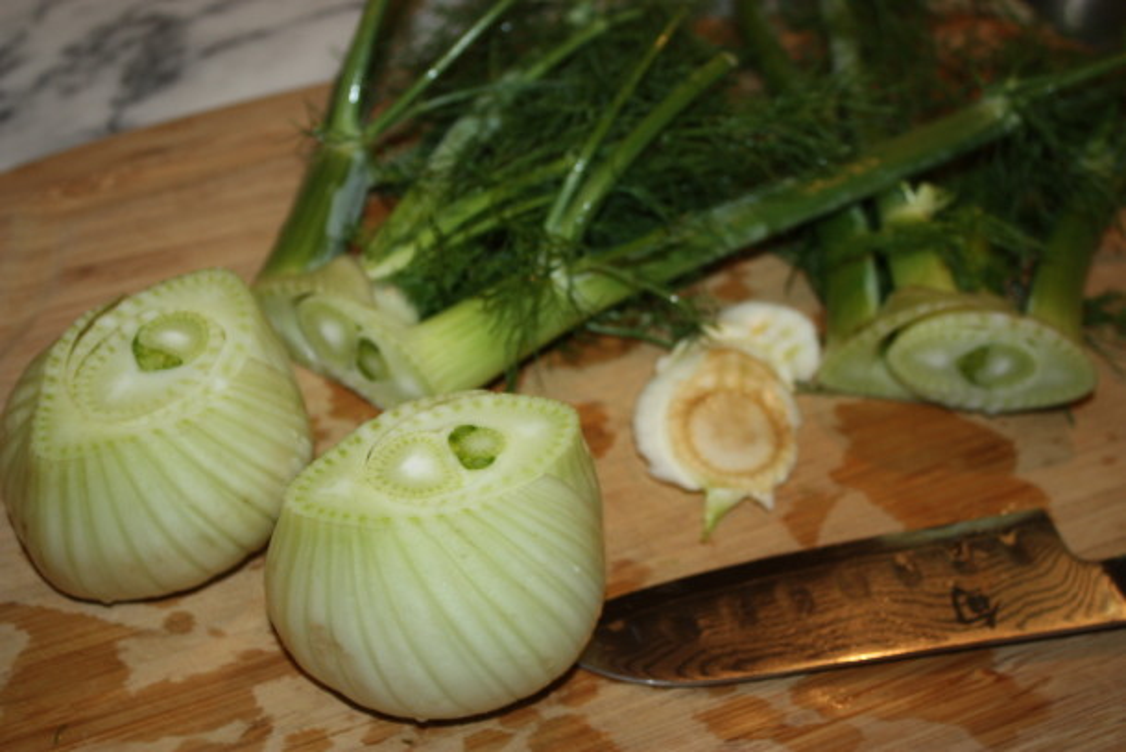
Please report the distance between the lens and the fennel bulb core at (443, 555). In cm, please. It's roughly 42.6 centimeters from the lens.
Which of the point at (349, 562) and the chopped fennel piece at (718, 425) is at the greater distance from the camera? Looks like the chopped fennel piece at (718, 425).
